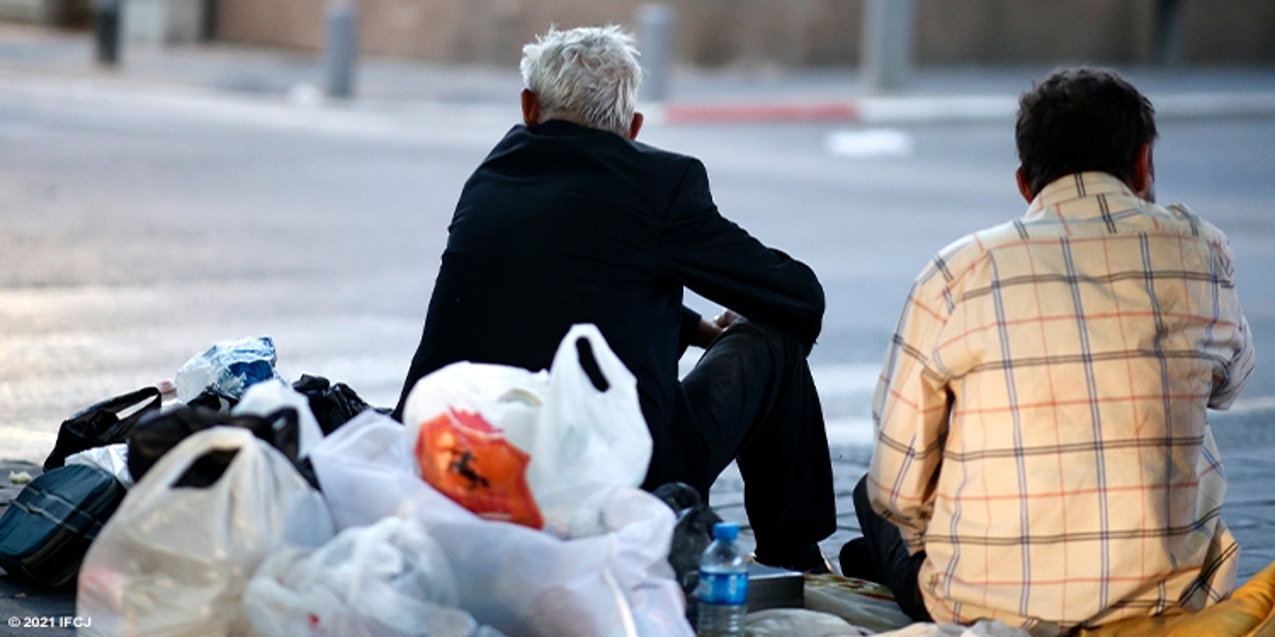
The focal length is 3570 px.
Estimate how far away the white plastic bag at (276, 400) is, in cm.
647.7
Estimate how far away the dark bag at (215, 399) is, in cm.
814.8
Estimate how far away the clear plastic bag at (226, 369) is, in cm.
839.1
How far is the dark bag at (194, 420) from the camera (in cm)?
638.7
